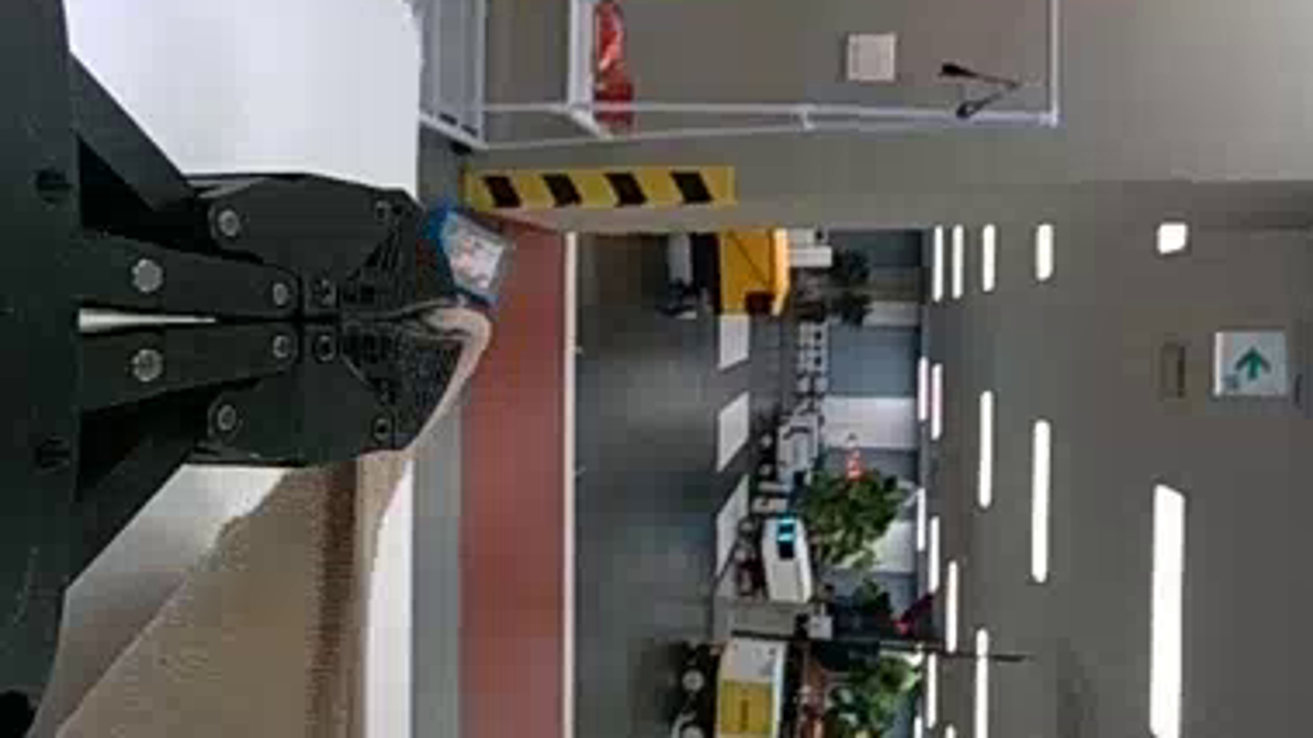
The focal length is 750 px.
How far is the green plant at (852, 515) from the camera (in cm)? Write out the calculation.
Physical size ≈ 109.6 cm
Edge pixels: (852, 479), (852, 566)
Size in pixels = 566 − 479 = 87 px
Depth = focal length × physical size / size in pixels = 750 × 109.6 / 87 = 944.8 cm
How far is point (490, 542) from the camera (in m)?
2.50
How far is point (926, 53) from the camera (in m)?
1.95
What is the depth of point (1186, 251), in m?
3.56
